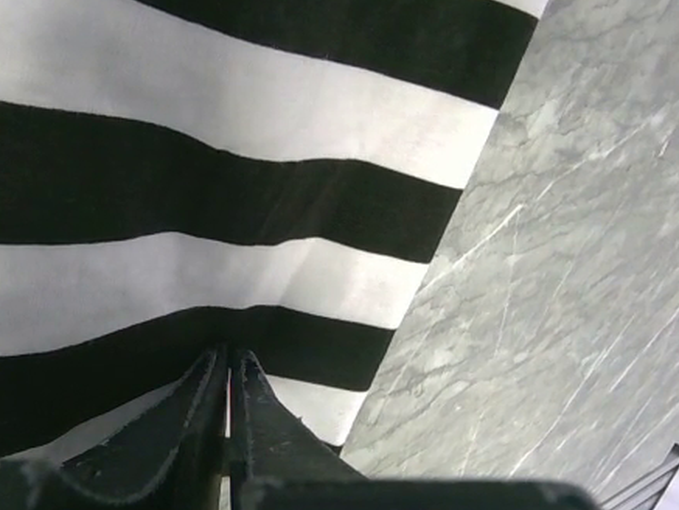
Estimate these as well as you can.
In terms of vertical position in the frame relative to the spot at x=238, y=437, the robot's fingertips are further up.
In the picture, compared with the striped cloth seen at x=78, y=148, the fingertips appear lower.
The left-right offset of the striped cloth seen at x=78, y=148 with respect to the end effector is 2.1cm to the left.
